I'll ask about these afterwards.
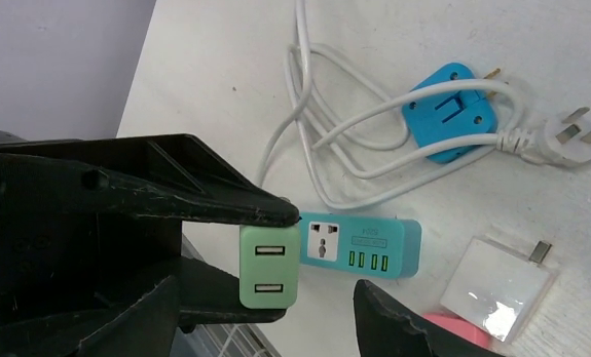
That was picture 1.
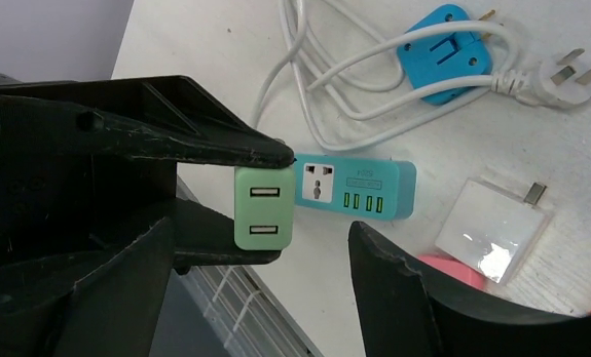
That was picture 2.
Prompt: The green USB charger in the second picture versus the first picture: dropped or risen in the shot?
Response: risen

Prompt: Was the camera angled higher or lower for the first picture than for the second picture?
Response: higher

